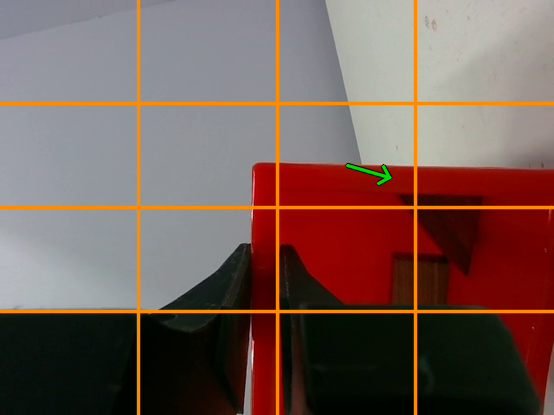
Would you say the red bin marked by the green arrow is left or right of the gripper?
Right!

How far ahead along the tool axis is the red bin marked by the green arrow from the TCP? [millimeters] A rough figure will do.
The red bin marked by the green arrow is 6 millimetres ahead.

